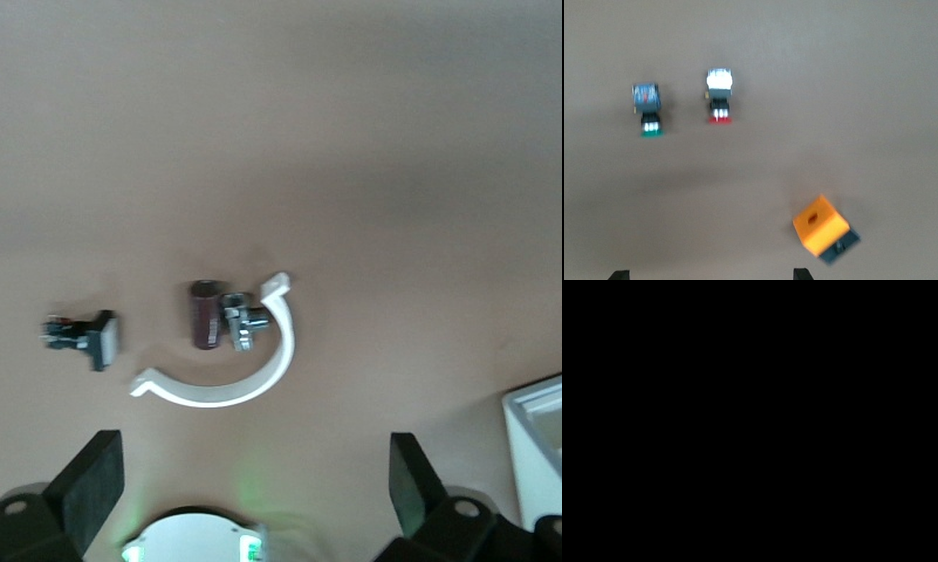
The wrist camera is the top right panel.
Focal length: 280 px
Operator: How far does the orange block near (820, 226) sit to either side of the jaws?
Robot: right 154 mm
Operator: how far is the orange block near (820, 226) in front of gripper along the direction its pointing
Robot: 261 mm
